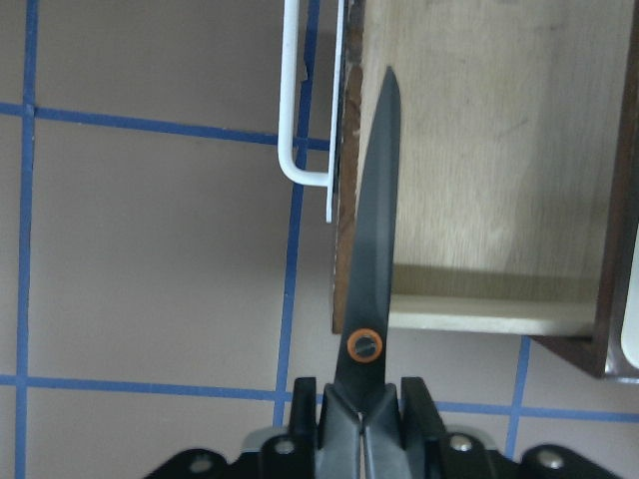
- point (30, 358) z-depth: 42.6 cm
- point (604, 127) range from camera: 30.7 cm
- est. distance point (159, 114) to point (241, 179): 9.1 cm
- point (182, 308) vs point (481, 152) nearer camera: Point (481, 152)
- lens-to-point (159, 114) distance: 41.0 cm
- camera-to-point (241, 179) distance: 42.2 cm
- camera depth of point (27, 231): 41.3 cm
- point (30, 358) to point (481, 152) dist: 43.0 cm
